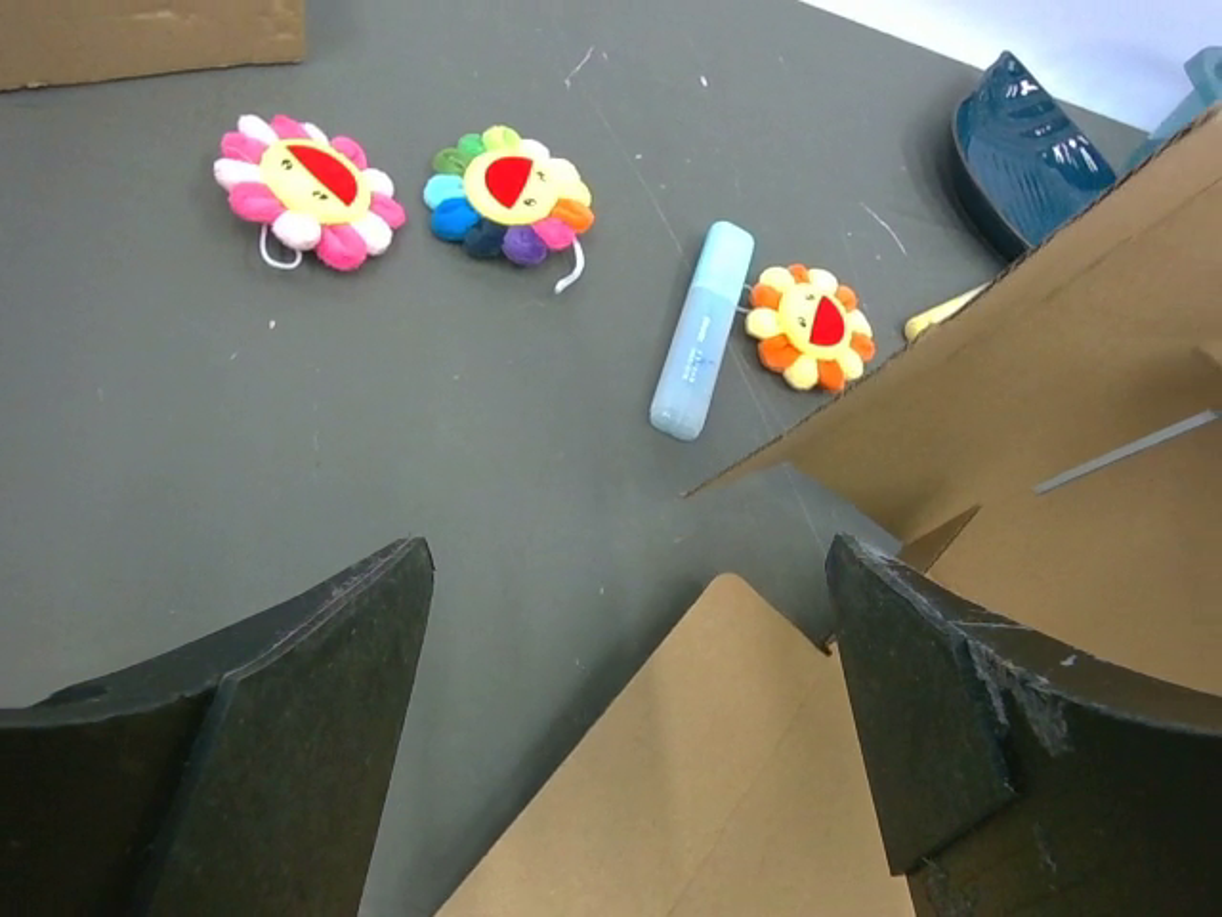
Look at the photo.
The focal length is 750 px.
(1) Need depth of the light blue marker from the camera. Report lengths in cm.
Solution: 32.8
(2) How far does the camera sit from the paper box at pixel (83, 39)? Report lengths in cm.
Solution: 26.5
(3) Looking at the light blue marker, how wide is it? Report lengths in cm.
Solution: 2.3
